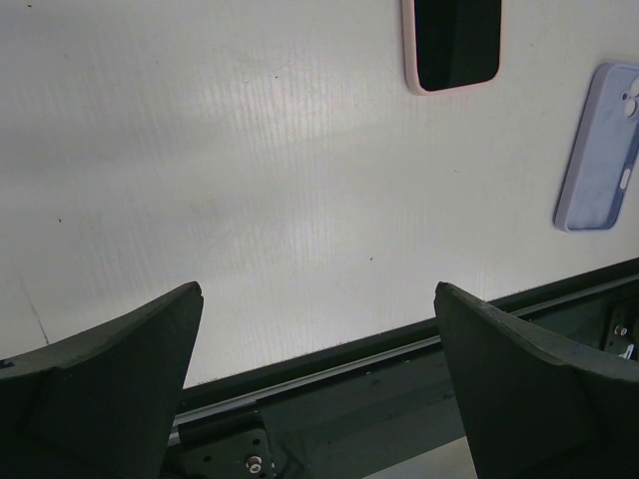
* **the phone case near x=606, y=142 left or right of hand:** right
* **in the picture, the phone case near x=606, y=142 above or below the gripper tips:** above
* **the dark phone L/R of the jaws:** right
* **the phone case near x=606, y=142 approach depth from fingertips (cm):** 22.3
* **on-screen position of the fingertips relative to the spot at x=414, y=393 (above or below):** above
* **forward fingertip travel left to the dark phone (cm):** 19.5
